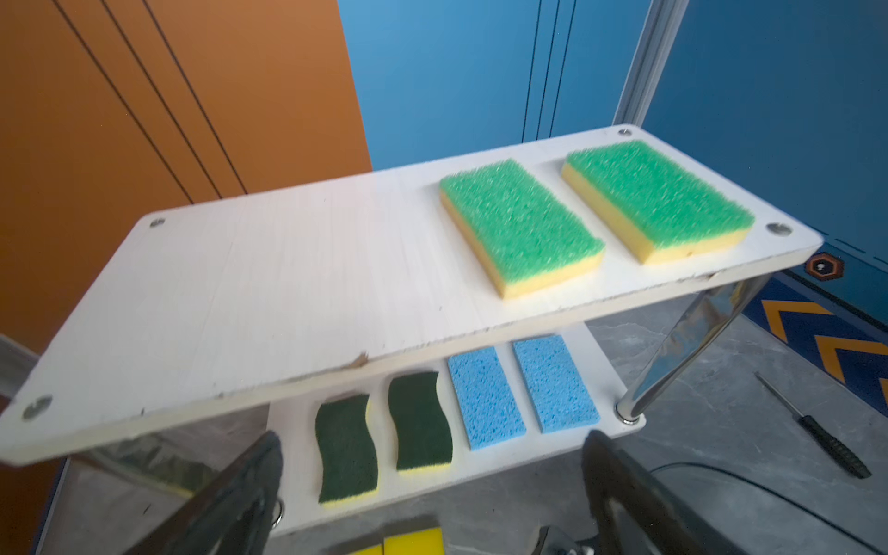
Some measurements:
Query: Cropping steadily from the left border, which object starts losing pixels first: the green sponge at (417, 415) or the green-topped sponge at (664, 211)?
Result: the green sponge
Query: To put the green-topped sponge at (664, 211) dead centre, is aiming the camera a bit more to the left the correct fix?
Result: no
Query: If a background remover erased everything farther away than the nearer of the green sponge at (417, 415) and the green-topped sponge at (664, 211), would the green sponge at (417, 415) be erased?
Result: yes
